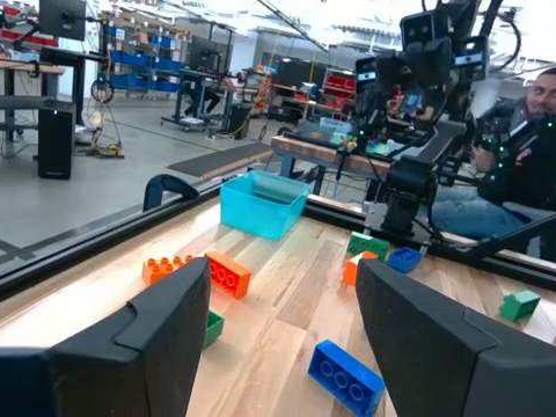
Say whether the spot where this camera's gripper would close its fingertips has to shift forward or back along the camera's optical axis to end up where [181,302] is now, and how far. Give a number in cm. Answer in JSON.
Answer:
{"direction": "back", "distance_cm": 3.5}

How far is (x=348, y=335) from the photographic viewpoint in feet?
1.390

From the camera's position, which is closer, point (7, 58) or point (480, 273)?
point (480, 273)

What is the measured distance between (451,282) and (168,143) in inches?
195.26

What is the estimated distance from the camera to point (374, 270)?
98 mm

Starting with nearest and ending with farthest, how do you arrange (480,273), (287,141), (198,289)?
1. (198,289)
2. (480,273)
3. (287,141)

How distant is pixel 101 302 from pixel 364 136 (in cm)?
179.7

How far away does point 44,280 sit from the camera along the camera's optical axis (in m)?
0.388

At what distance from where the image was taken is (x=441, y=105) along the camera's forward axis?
58.0 cm

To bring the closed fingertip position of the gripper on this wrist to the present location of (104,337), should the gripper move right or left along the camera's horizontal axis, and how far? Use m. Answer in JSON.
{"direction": "left", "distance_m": 0.032}

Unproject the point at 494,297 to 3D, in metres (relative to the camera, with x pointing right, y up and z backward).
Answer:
(0.340, -0.140, -0.607)

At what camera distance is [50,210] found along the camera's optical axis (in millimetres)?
2599

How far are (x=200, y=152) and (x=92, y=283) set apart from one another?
478.8 centimetres

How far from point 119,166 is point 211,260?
3842 millimetres

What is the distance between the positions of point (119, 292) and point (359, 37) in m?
4.901

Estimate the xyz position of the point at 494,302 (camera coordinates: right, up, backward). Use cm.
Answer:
(32.7, -14.4, -58.4)

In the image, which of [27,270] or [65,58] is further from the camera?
[65,58]

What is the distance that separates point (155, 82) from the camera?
202.70 inches

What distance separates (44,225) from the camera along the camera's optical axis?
2.371m

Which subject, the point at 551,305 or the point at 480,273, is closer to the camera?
the point at 551,305

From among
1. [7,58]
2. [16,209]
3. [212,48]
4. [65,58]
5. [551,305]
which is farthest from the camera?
[212,48]

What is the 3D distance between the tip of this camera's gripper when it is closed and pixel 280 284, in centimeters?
39.7

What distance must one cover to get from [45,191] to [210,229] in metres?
2.881

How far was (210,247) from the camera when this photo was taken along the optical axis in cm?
55.2

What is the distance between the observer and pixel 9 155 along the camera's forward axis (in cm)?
347.0

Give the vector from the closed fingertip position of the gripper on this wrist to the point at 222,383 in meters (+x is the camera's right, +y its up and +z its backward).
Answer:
(-0.051, -0.129, -0.205)

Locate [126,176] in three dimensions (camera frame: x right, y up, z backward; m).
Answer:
(-1.508, 0.317, -3.658)
